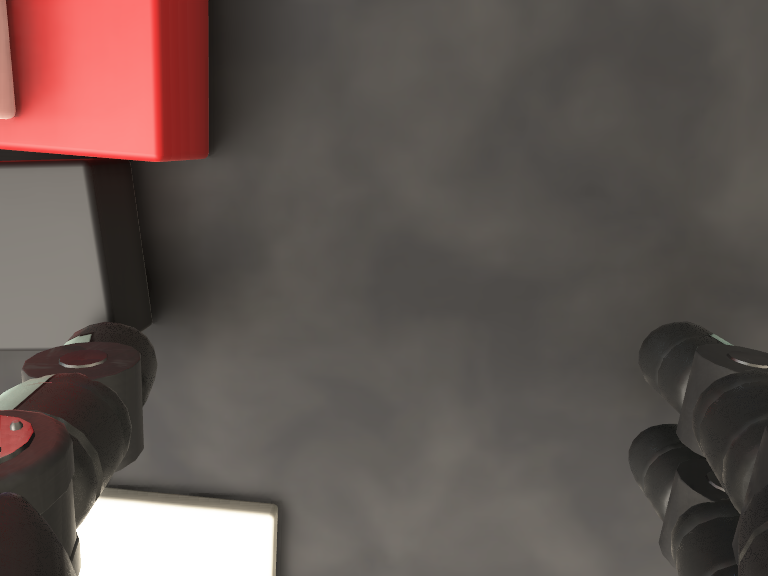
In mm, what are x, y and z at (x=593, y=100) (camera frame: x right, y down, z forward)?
(61, -55, 160)

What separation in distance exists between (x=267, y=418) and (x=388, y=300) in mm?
61

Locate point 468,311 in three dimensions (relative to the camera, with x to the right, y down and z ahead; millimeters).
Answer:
(27, 8, 178)

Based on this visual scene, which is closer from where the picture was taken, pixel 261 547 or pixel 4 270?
pixel 4 270

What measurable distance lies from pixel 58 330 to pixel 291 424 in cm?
7.9

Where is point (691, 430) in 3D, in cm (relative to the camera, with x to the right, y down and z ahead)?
(6.9, 3.2, 12.3)

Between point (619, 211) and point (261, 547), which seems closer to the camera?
point (619, 211)

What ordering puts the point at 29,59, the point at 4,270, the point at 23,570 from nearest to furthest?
1. the point at 23,570
2. the point at 29,59
3. the point at 4,270

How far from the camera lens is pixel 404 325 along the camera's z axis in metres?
0.181

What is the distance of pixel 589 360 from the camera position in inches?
7.11

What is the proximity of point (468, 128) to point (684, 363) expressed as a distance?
0.286 feet

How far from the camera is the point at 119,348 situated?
0.134 metres

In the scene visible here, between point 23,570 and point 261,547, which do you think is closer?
point 23,570

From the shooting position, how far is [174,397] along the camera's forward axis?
191mm

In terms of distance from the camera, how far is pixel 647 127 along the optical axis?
0.162 metres

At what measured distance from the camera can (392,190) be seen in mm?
170

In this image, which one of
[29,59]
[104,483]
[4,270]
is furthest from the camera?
[4,270]

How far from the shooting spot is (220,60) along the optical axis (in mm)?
162

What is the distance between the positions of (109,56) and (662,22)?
0.482ft

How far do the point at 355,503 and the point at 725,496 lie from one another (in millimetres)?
119

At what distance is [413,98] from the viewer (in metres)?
0.163

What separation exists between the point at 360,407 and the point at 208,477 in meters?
0.063

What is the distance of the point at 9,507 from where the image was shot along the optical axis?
75mm
